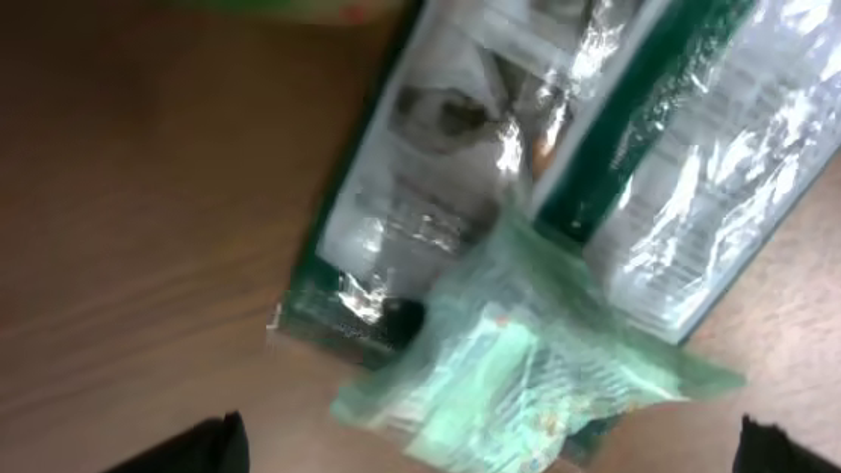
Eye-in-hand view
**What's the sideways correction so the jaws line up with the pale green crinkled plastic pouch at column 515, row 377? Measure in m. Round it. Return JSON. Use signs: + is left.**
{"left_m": -0.01}

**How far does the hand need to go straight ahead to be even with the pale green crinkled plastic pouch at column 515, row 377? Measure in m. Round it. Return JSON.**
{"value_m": 0.05}

